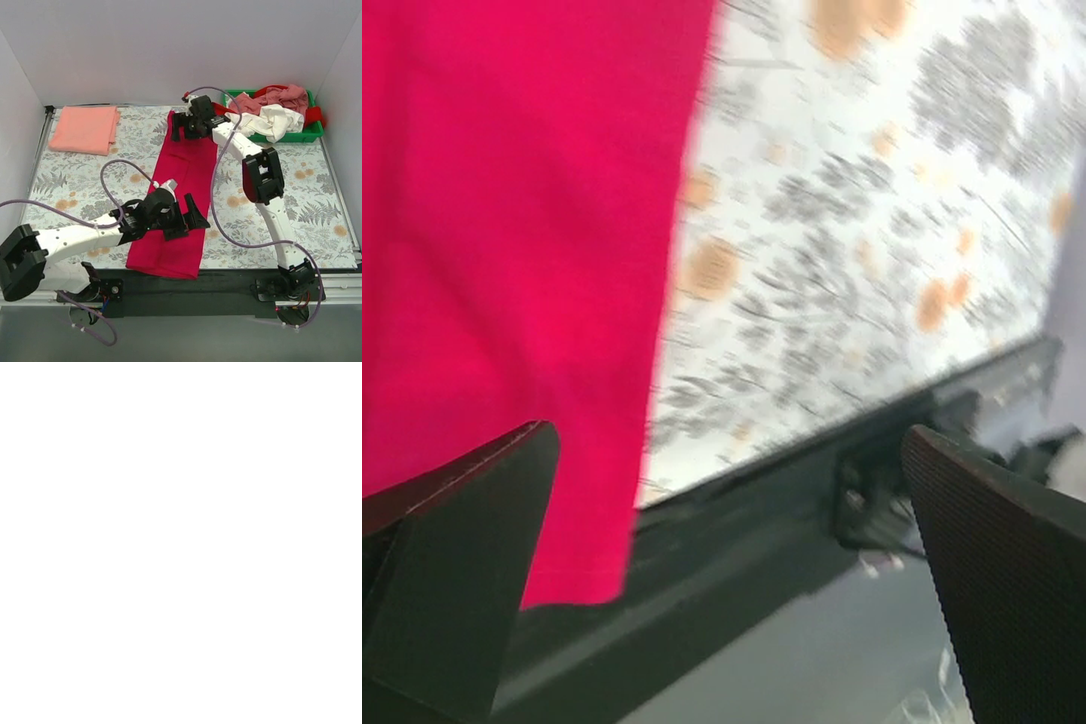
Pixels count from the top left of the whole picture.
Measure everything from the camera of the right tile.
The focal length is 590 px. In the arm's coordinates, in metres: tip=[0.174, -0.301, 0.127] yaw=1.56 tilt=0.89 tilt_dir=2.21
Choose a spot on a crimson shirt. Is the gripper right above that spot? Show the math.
Crimson shirt: at (443, 226)
Going straight down, the gripper lands at: (524, 337)
Offset right in the picture ~ -0.022 m
Offset up in the picture ~ 0.044 m
Picture right, in the arm's axes = (cos(yaw), sin(yaw)) = (cos(1.56), sin(1.56)) = (0.011, 1.000)
Picture up, in the arm's axes = (-sin(yaw), cos(yaw)) = (-1.000, 0.011)
Move = offset right * picture right + offset up * picture up = -0.022 * (0.011, 1.000) + 0.044 * (-1.000, 0.011) = (-0.044, -0.022) m
Target = tip + move = (0.174, -0.301) + (-0.044, -0.022) = (0.130, -0.323) m
Distance to move = sqrt((-0.044)**2 + (-0.022)**2) = 0.049 m
Lined up (within 0.02 m)? 0.049 >= 0.02, so no
